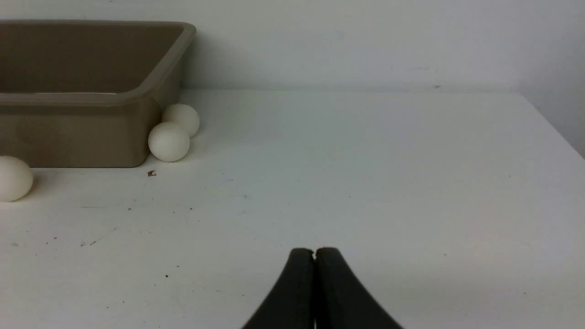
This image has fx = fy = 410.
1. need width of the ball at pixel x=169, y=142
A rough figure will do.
~4 centimeters
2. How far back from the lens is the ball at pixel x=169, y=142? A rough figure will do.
~41 centimeters
